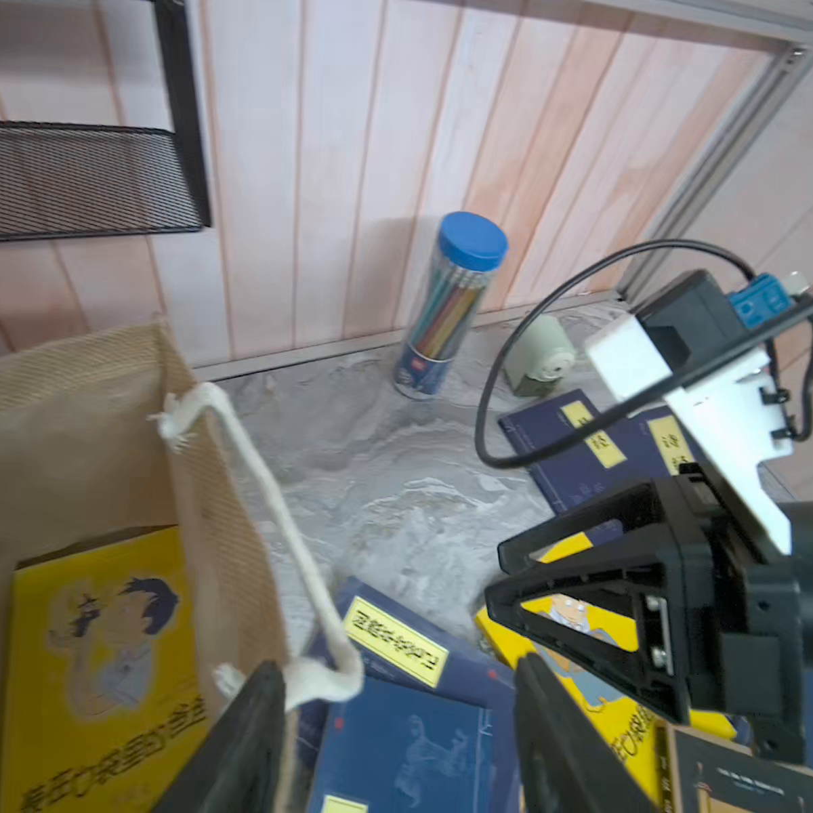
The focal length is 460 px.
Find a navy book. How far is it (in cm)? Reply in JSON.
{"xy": [408, 743], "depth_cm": 34.2}
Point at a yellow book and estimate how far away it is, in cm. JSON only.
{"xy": [106, 723], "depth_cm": 31.6}
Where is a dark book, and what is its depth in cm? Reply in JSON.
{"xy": [720, 780], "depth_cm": 36.9}
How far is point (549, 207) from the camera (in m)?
0.611
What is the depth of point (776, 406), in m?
0.147
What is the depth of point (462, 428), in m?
0.549
